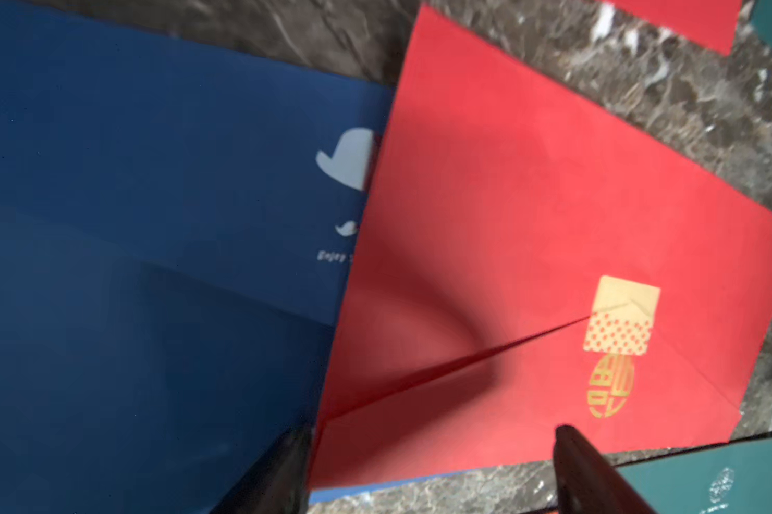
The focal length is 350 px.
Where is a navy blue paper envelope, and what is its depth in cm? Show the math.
Position in the image: (163, 144)
Opposite edges: (112, 242), (163, 37)
Size in the image = sqrt((163 - 112)**2 + (242 - 37)**2) = 211 px
Actual size ~ 4.0 cm
Depth = focal length * actual size / size in the image = 350 * 4.0 / 211 = 6.6 cm
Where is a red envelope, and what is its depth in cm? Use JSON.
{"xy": [528, 198], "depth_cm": 10.7}
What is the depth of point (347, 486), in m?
0.10
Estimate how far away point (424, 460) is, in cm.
10.9
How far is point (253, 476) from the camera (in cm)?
7.5
